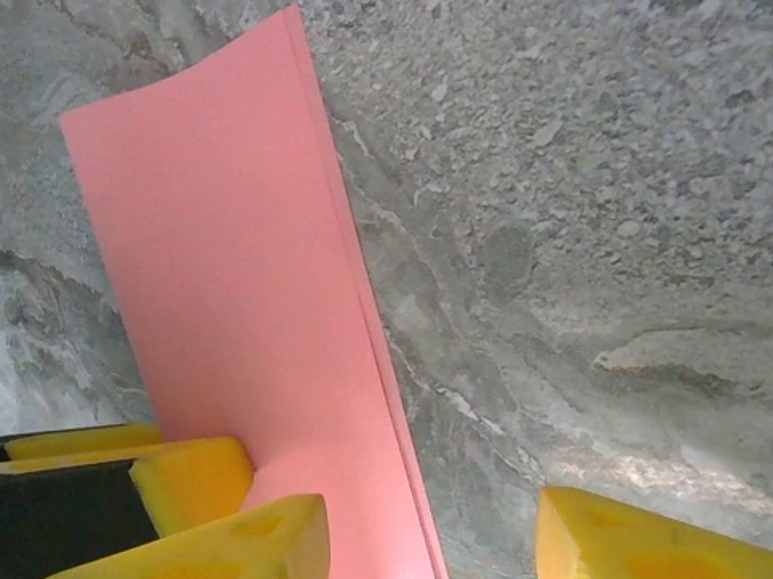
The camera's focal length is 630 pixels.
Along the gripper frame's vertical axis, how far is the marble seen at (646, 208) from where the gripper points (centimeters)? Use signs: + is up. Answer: 4.2
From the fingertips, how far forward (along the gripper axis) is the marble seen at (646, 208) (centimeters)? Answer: 2.2
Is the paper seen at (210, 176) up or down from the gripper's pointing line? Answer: up
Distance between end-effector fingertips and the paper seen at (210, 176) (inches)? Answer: 4.4
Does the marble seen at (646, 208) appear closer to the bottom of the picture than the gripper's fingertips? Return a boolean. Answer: false
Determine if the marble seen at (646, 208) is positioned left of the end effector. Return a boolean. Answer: false
